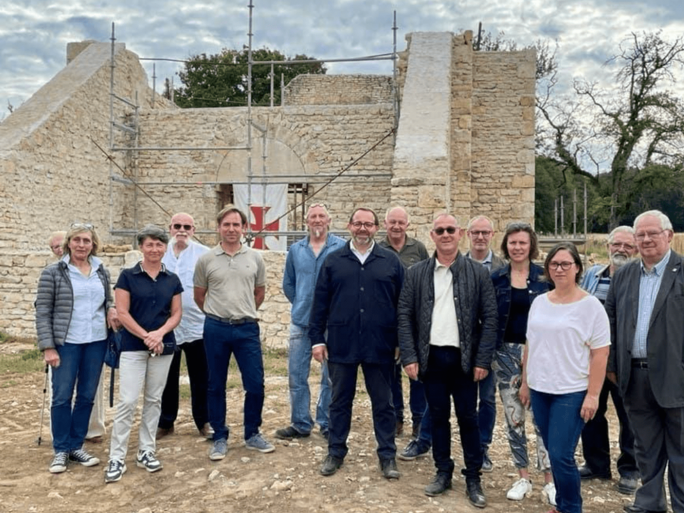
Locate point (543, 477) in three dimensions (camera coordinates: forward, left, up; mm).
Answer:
(4084, -1301, -1423)

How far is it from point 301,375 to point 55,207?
7812 millimetres

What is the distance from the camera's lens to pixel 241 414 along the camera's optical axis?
5.56m

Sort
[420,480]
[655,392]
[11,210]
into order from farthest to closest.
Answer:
[11,210] > [420,480] > [655,392]

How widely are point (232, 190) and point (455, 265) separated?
9488 millimetres

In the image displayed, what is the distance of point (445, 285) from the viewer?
12.0ft

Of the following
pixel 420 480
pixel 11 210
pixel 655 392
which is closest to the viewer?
pixel 655 392

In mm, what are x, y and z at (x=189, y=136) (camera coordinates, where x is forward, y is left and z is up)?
(12439, 3042, 2395)

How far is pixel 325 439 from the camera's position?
4.68 m

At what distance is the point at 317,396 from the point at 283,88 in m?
12.9

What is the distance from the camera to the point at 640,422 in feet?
11.4

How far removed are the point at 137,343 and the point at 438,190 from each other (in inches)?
191

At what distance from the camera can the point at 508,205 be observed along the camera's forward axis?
1104 centimetres

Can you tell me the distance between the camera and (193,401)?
4780 millimetres

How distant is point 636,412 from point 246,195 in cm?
948

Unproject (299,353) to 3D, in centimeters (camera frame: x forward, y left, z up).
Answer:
(472, 32, -73)

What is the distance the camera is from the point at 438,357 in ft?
11.9

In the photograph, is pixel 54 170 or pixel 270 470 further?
pixel 54 170

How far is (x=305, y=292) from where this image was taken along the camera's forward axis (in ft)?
15.3

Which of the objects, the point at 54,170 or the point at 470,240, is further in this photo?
the point at 54,170

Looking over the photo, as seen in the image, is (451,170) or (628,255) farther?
(451,170)

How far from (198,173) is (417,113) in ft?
16.6

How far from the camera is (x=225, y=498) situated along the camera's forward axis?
370 cm
